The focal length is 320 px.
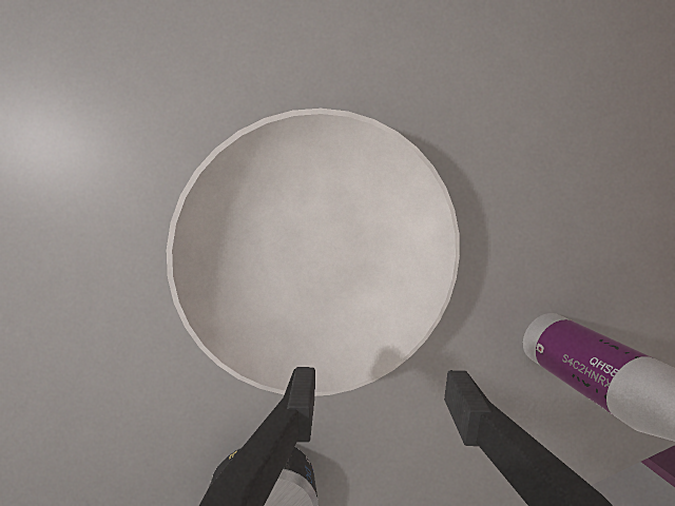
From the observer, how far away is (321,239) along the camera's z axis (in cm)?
23.6

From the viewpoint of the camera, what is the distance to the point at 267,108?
21.4 centimetres

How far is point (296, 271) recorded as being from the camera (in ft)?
0.779

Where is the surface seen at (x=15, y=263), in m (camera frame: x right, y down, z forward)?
(-0.203, 0.006, 0.205)

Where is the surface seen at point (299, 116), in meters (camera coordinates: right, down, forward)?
(-0.022, -0.077, 0.183)

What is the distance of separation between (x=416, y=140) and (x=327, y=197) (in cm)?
7.9

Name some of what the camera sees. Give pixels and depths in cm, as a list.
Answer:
- bowl (312, 251): 23.7 cm
- bottle (605, 372): 22.6 cm

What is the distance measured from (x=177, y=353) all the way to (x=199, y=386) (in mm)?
31

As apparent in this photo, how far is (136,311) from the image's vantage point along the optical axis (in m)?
0.225

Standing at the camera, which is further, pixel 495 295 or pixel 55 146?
pixel 495 295

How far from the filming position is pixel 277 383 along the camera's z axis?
21.7cm

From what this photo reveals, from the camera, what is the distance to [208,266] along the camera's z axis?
0.209 metres

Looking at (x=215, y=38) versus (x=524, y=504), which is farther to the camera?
(x=524, y=504)

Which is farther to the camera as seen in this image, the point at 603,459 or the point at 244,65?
the point at 603,459

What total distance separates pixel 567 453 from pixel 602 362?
18.0cm

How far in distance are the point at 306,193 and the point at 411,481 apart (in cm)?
28.5

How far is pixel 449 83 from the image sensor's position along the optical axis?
235 mm

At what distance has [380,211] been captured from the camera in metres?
0.237
